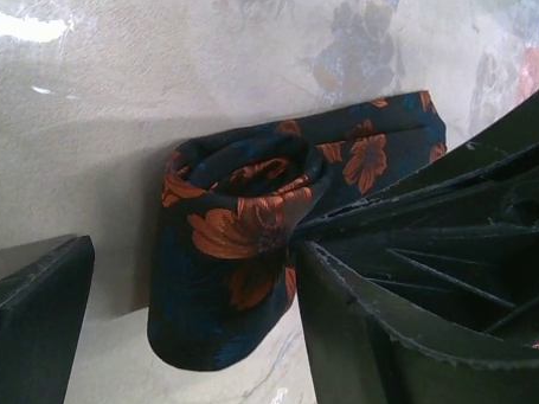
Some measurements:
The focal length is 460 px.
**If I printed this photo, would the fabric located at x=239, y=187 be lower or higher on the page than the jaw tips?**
higher

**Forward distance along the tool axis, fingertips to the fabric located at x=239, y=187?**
roughly 2.3 centimetres

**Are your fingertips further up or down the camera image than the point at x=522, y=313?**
up

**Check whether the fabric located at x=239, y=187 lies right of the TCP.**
yes

